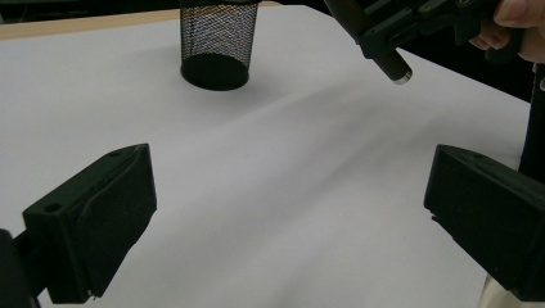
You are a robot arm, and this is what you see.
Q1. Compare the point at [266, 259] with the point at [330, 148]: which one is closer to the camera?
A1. point at [266, 259]

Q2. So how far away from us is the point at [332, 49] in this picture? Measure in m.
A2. 0.486

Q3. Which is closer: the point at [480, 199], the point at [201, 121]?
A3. point at [480, 199]

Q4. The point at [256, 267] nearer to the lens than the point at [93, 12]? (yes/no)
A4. Yes

